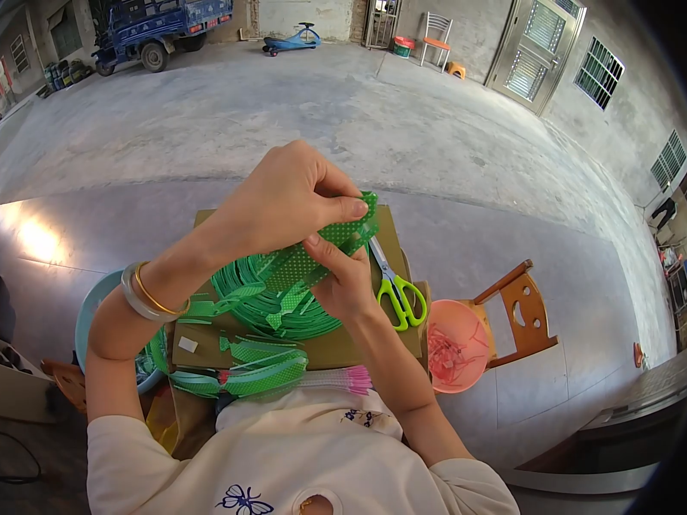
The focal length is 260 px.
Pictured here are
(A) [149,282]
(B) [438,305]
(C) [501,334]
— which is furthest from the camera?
(C) [501,334]

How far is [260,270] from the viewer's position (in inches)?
8.95

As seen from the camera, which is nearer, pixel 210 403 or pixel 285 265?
pixel 285 265

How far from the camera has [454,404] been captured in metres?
0.869

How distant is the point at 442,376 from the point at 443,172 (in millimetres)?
1312

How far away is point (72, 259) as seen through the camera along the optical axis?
0.854 meters

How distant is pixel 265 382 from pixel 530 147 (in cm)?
305.9

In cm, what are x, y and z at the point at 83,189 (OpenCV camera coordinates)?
(-181.5, -50.4, 112.4)

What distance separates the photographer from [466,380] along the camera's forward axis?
592 mm

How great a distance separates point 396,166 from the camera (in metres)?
1.493

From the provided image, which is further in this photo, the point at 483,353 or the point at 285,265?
the point at 483,353

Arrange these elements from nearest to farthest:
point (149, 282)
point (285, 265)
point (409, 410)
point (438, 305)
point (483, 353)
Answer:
point (149, 282), point (285, 265), point (409, 410), point (483, 353), point (438, 305)

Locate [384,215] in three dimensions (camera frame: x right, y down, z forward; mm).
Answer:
(93, -93, 582)

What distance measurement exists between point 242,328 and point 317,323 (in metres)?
0.135

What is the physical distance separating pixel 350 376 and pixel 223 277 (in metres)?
0.266

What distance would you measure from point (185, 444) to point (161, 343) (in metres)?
0.211

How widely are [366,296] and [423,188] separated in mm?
1343

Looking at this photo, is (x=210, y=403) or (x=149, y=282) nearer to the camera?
(x=149, y=282)

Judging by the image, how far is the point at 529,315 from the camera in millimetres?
561

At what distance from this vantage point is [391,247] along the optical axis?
1.794ft

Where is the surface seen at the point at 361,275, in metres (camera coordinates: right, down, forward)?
(0.015, 0.015, 0.216)

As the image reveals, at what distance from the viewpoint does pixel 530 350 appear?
0.550 m

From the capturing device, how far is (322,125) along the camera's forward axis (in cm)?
162.8
